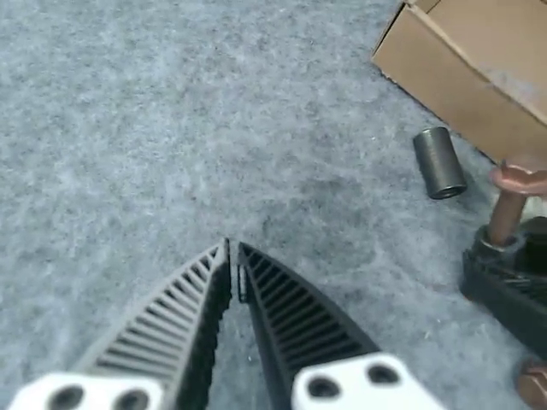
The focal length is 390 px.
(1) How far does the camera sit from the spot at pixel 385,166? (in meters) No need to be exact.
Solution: 0.20
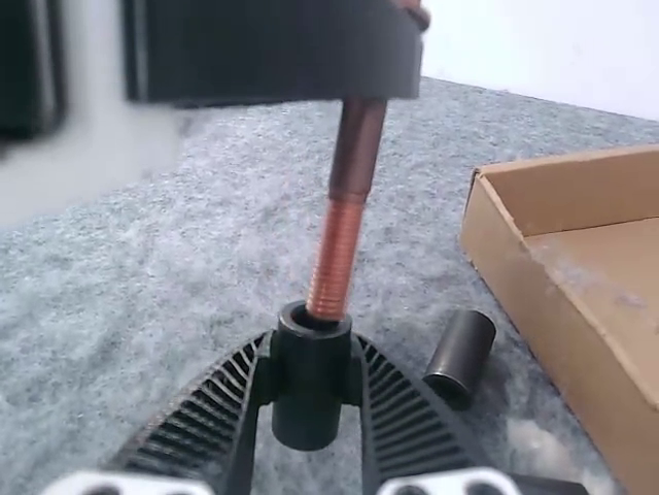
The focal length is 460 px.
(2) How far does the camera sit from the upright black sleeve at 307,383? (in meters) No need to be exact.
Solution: 0.11
